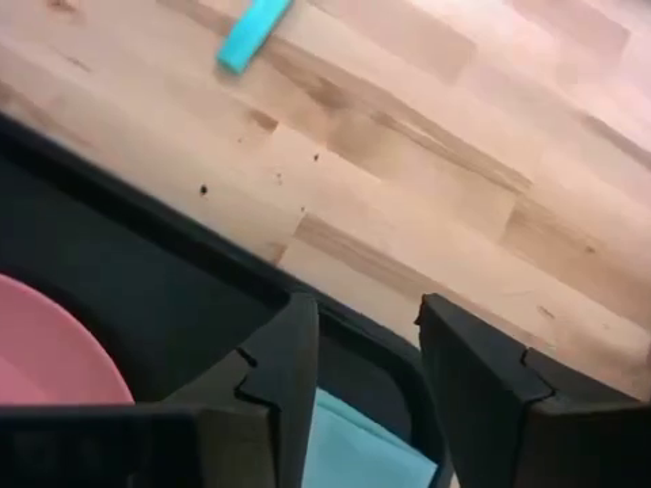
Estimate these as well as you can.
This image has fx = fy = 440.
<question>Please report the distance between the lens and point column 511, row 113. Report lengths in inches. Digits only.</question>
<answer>12.7</answer>
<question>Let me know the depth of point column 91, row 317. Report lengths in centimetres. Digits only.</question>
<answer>25.5</answer>
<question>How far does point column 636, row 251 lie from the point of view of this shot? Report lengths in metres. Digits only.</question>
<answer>0.325</answer>
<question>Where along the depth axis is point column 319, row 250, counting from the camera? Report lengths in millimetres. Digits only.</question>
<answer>285</answer>
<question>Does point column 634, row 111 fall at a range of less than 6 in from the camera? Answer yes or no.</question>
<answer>No.</answer>
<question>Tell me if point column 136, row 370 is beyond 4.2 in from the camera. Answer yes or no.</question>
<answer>Yes.</answer>
